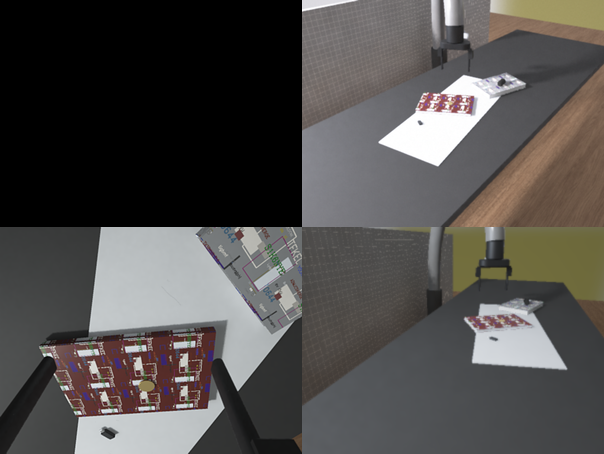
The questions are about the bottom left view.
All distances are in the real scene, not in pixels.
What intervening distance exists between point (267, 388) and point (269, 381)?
0.014 metres

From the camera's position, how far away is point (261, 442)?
7.7 cm

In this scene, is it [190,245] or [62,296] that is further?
[62,296]

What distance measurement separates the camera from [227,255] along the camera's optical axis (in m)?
0.164

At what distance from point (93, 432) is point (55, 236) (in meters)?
0.316

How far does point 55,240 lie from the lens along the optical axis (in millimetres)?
176

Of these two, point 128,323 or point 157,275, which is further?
point 128,323

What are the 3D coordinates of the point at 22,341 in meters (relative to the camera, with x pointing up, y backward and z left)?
(-0.001, -0.240, 0.159)

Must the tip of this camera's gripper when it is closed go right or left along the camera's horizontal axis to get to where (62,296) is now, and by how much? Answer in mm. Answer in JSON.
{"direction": "left", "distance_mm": 83}

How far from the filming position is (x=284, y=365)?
0.265 m

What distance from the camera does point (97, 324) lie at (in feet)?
0.734

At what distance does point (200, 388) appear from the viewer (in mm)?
271

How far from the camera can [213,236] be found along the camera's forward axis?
156 mm

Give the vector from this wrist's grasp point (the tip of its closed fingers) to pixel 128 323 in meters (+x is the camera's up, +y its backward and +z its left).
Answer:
(0.035, -0.094, 0.014)

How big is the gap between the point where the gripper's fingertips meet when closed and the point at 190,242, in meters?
0.122

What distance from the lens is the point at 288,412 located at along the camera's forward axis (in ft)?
1.067

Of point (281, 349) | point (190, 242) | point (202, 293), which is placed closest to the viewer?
point (190, 242)

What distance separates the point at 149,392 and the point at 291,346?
193 mm

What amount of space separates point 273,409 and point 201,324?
21.8 cm

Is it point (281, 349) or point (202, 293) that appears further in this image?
point (281, 349)

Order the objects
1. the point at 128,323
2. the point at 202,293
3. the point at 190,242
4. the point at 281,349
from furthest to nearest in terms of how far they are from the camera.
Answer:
the point at 281,349 > the point at 128,323 > the point at 202,293 > the point at 190,242

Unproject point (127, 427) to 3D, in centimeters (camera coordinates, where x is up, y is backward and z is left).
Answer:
(-15.3, -34.4, 4.2)

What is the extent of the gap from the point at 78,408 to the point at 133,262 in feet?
0.752

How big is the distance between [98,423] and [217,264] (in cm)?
30.4

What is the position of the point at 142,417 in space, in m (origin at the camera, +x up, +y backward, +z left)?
(-0.129, -0.327, 0.014)

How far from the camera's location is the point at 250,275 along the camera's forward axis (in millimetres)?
174
